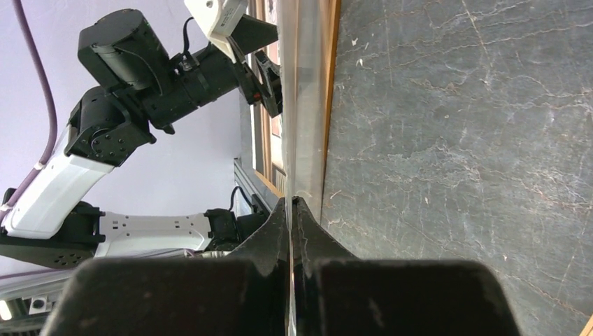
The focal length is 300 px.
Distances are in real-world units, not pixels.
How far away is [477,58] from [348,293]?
0.759ft

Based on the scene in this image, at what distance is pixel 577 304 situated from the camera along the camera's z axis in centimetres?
17.4

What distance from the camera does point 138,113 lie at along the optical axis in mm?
341

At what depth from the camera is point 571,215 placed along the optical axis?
0.171 metres

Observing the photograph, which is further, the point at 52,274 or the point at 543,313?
the point at 52,274

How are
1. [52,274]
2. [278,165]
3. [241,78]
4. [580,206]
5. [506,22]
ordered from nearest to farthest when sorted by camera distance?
[580,206], [506,22], [241,78], [278,165], [52,274]

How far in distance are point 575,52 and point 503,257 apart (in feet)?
0.436

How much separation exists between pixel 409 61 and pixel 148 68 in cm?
25.0

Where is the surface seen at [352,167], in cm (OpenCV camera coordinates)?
(6.9, -0.2, 36.4)

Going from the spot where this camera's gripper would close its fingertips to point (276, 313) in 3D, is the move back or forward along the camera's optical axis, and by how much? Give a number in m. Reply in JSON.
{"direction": "back", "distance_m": 0.093}

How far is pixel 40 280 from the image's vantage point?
32.32 inches

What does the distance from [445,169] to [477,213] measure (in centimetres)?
4.1

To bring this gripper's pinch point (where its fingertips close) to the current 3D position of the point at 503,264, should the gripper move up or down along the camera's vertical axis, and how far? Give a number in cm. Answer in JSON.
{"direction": "down", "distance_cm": 5.0}

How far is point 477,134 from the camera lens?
0.705ft

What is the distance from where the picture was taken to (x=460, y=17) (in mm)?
214

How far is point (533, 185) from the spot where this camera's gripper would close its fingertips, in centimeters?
15.4

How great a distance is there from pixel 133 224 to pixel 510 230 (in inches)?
21.46

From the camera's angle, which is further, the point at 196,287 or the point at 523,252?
the point at 523,252

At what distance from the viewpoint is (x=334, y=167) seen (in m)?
0.402

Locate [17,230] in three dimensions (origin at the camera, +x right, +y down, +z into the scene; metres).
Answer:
(-0.367, 0.081, 0.396)

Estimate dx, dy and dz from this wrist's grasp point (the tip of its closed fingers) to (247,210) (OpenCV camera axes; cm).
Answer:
(-13.0, 9.7, 68.5)

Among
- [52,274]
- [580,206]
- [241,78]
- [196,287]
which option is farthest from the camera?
[52,274]

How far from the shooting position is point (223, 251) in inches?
24.76

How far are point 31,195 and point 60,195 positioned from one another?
0.033 metres

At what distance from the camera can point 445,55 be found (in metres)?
0.229

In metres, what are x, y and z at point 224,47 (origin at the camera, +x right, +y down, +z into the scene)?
(-0.070, -0.121, 0.300)

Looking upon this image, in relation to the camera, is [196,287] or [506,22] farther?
[506,22]
